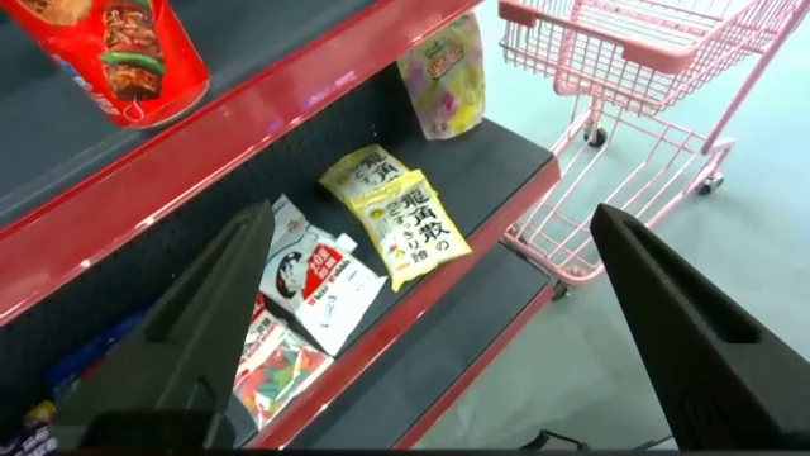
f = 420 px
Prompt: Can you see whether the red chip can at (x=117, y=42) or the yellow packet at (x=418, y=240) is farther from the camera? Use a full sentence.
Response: Comparing the red chip can at (x=117, y=42) with the yellow packet at (x=418, y=240), the object at greater depth is the yellow packet.

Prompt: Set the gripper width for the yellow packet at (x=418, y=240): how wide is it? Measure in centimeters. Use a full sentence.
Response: To fit around the yellow packet at (x=418, y=240), the fingers should spread 12.7 centimeters.

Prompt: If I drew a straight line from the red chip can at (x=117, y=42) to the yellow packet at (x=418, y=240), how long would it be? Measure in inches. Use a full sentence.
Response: Going straight from the red chip can at (x=117, y=42) to the yellow packet at (x=418, y=240) covers 19.0 inches.

